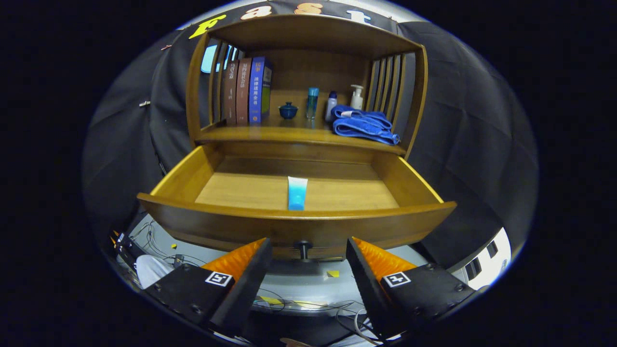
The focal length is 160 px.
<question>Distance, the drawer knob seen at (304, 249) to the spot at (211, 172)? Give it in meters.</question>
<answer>That's roughly 0.369 m.</answer>
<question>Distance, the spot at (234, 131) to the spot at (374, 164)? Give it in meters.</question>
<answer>That's roughly 0.449 m.</answer>
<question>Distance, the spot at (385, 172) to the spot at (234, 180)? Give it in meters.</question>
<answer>That's roughly 0.426 m.</answer>
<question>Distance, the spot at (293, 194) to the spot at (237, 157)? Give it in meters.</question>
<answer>That's roughly 0.286 m.</answer>
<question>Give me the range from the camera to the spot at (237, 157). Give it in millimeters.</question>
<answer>Estimated at 495 mm.</answer>
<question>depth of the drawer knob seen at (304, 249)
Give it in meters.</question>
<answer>Roughly 0.188 m.</answer>
